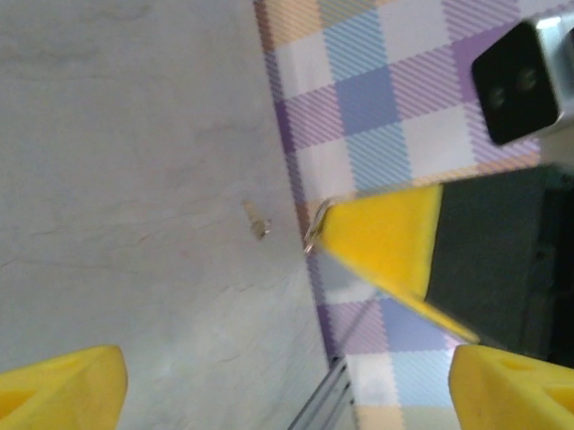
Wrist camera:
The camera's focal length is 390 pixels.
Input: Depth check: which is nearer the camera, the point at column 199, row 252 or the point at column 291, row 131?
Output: the point at column 199, row 252
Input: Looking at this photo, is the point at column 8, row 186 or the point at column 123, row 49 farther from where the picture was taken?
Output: the point at column 123, row 49
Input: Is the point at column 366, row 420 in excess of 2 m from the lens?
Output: no
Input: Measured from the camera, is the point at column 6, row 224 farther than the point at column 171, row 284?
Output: no
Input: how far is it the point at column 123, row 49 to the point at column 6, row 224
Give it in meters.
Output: about 0.180 m
